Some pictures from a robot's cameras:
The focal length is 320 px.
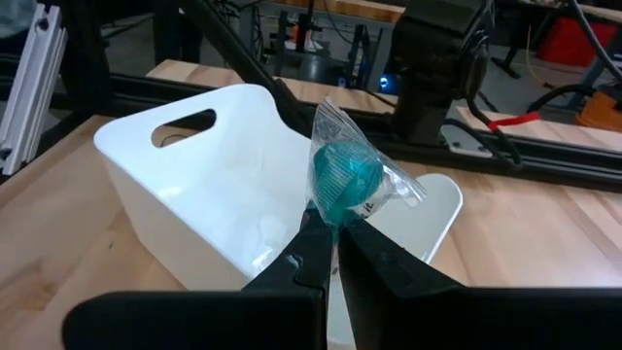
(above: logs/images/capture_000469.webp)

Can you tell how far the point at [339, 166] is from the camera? Measured from the camera, the point at [339, 166] is 9.5 centimetres away.
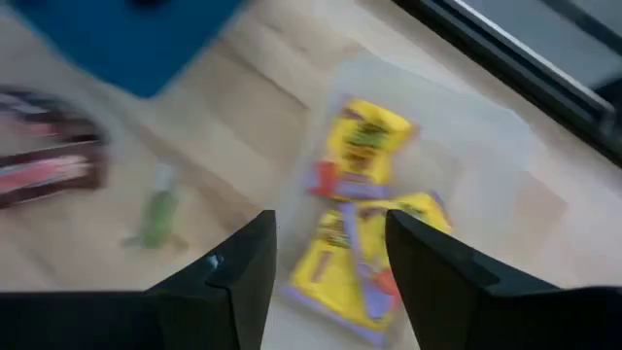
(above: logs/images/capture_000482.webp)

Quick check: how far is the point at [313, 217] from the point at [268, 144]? A straight line from the point at [313, 217] to the point at [268, 144] would be 6.9 centimetres long.
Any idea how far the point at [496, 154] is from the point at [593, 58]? From the point at [496, 154] to the point at [593, 58] it is 12.5 centimetres.
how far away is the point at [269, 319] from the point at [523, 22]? The vector from the point at [523, 22] to the point at [269, 319] has a length of 32.8 centimetres.
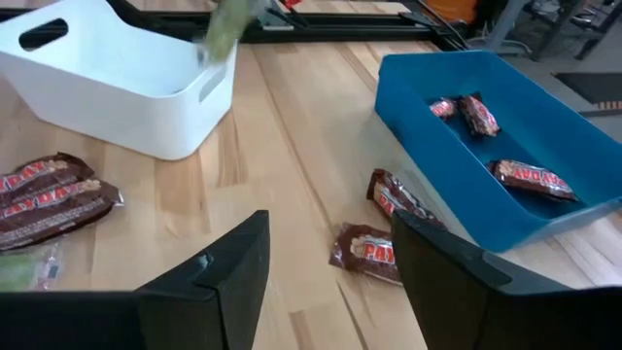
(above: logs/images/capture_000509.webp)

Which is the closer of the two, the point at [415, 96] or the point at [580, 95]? Of the two, the point at [415, 96] and the point at [580, 95], the one nearest the camera is the point at [415, 96].
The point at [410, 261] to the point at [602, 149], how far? From the point at [410, 261] to the point at [602, 149] it is 37.7 centimetres.
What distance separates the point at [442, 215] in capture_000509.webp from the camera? The range from the camera to the point at [442, 215] in capture_000509.webp is 31.5 centimetres.
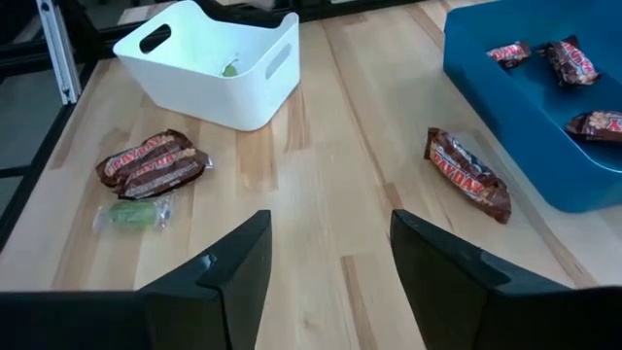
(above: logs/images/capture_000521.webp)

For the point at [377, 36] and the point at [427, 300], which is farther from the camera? Comparing the point at [377, 36] with the point at [427, 300], the object at greater depth is the point at [377, 36].
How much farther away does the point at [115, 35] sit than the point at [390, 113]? Seen from the camera, the point at [115, 35] lies further off than the point at [390, 113] by about 16.5 centimetres.
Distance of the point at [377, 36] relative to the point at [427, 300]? The segment joining the point at [427, 300] and the point at [377, 36] has a length of 45.8 centimetres.
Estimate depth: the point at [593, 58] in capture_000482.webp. The distance from the camera to the point at [593, 58] in capture_000482.webp is 27.2 centimetres.
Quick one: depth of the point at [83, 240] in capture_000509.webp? The point at [83, 240] in capture_000509.webp is at a depth of 24.4 centimetres.
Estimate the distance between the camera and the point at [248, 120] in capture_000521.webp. Relative to the camera, the point at [248, 120] in capture_000521.webp sits at a depth of 35.7 centimetres.
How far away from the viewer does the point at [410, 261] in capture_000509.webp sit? In camera coordinates, the point at [410, 261] in capture_000509.webp has a depth of 9.5 centimetres.
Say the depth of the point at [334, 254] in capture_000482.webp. The point at [334, 254] in capture_000482.webp appears at a camera distance of 22.3 centimetres.
